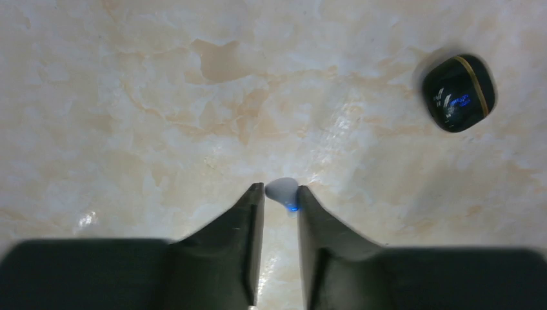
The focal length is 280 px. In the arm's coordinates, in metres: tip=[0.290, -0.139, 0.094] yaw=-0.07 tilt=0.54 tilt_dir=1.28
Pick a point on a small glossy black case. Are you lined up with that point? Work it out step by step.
Small glossy black case: pixel (458, 92)
Going straight down, the gripper lands at: (266, 147)
Offset right in the picture: about 0.132 m
Offset up in the picture: about 0.044 m
Picture right, in the arm's axes = (cos(yaw), sin(yaw)) = (cos(-0.07), sin(-0.07)) = (0.998, -0.070)
Picture up, in the arm's axes = (-sin(yaw), cos(yaw)) = (0.070, 0.998)
Move = offset right * picture right + offset up * picture up = 0.132 * (0.998, -0.070) + 0.044 * (0.070, 0.998) = (0.135, 0.035) m
Target = tip + move = (0.290, -0.139) + (0.135, 0.035) = (0.425, -0.104) m
Distance to move = sqrt(0.135^2 + 0.035^2) = 0.139 m
Lined up (within 0.02 m)? 0.139 >= 0.02, so no
